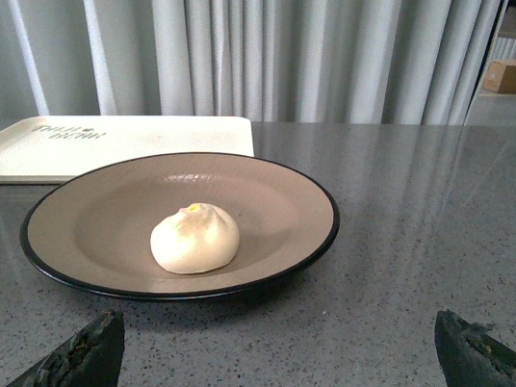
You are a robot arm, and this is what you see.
Input: Could a parallel gripper set to 15 cm close around the cream-white bun at pixel <195, 240>?
[A] Yes [B] No
Output: [A] Yes
Input: Along the viewing direction, how far away is the plate at pixel <87, 231>?
[A] 28.8 cm [B] 49.4 cm
Output: [A] 28.8 cm
